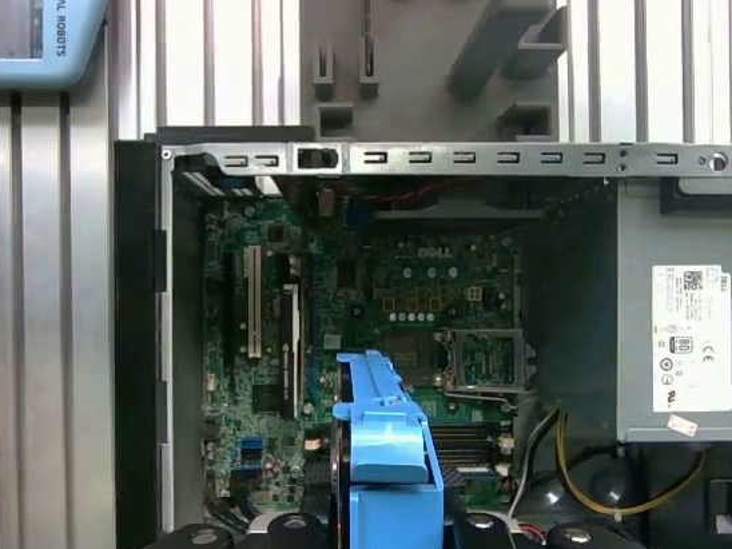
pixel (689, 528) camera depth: 37.7 cm
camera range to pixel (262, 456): 41.0 cm
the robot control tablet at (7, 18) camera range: 39.4 cm
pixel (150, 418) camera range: 25.5 cm
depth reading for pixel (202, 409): 39.8 cm
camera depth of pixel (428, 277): 41.8 cm
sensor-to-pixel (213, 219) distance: 41.1 cm
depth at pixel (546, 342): 37.8 cm
